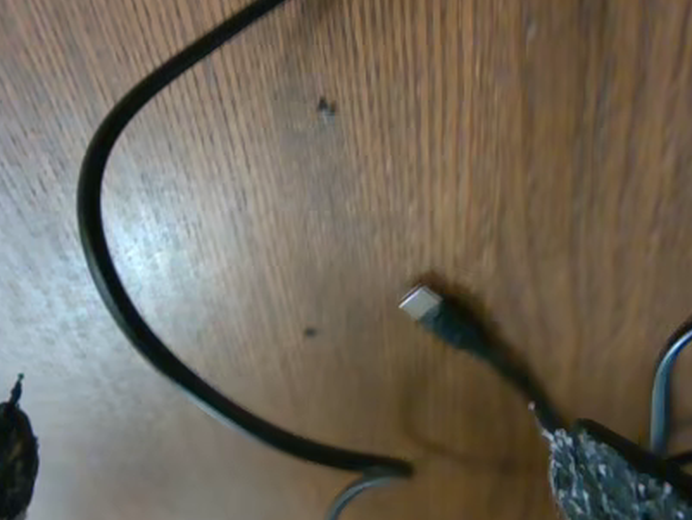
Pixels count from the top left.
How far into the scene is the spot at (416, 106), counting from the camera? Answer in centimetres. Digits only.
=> 12.2
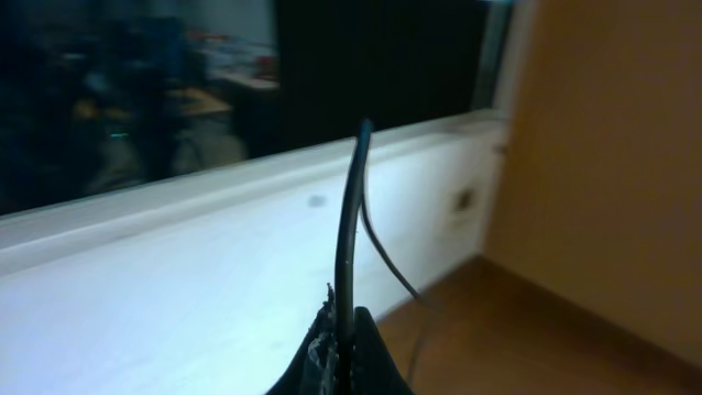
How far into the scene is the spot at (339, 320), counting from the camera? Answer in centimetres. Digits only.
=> 8.2
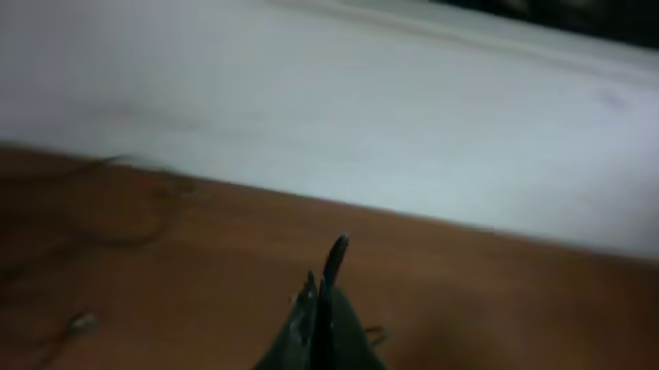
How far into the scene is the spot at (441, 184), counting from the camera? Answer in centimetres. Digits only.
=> 64.6
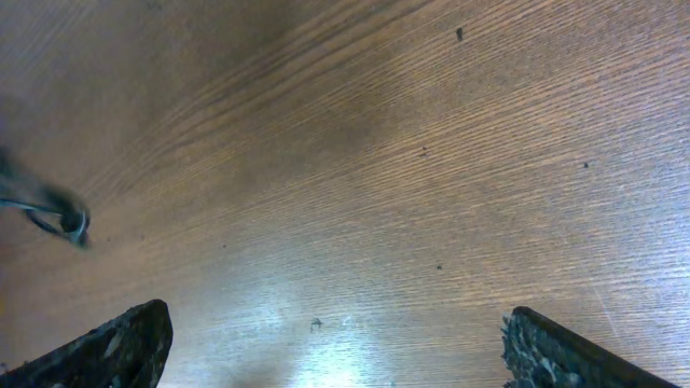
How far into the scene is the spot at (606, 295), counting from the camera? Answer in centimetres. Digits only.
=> 18.8
